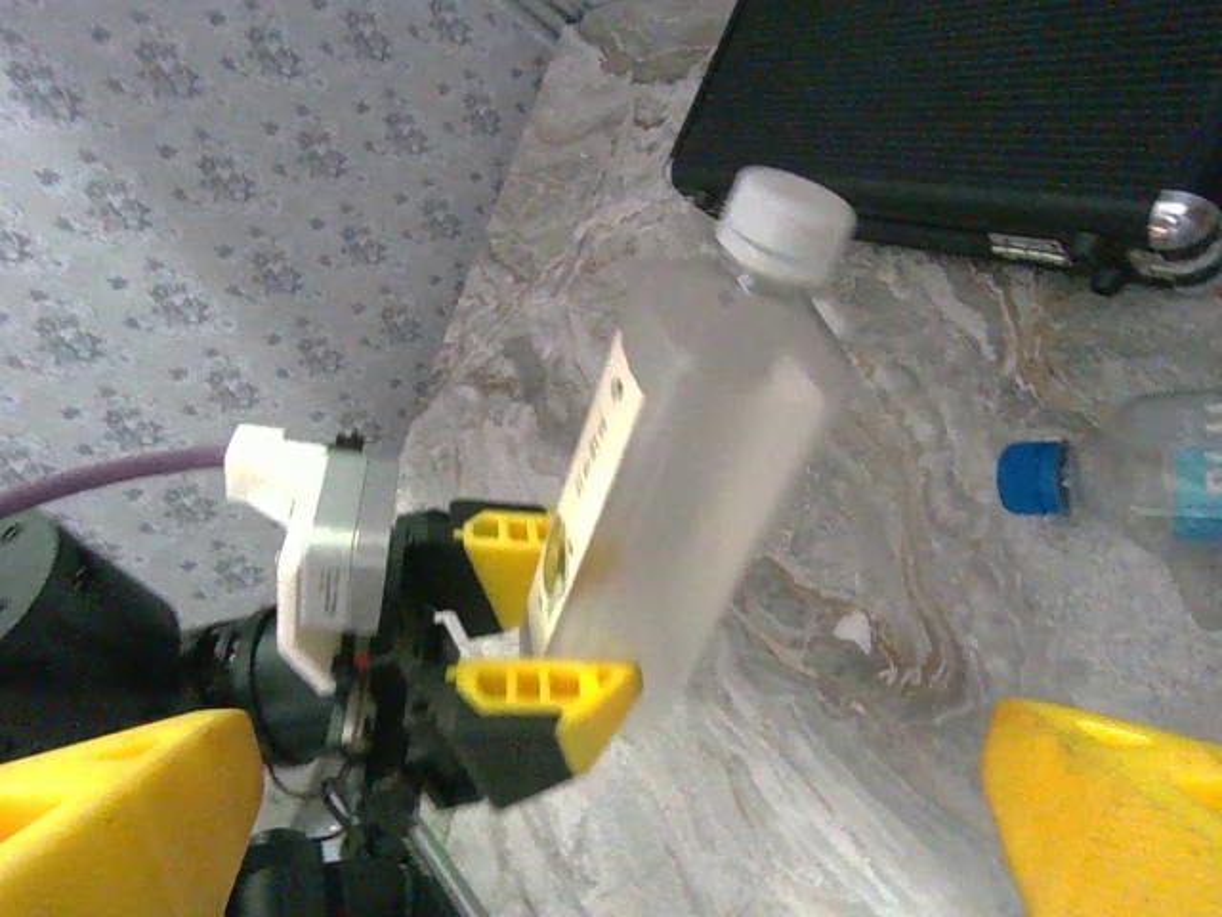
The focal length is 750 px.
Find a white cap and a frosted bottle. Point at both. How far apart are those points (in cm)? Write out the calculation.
White cap: at (779, 213), depth ≈ 17.8 cm
Frosted bottle: at (688, 432), depth ≈ 19.6 cm
Difference in the image plane ≈ 5.6 cm
Depth difference = 19.6 − 17.8 = 1.8 cm
Total distance = √(difference in the image plane² + depth difference²) = √(5.6² + 1.8²) = 5.9 cm
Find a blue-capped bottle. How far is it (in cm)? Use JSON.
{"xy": [1144, 478], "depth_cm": 25.8}
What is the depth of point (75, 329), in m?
0.60
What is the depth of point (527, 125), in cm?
74.6
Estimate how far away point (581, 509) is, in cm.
23.5
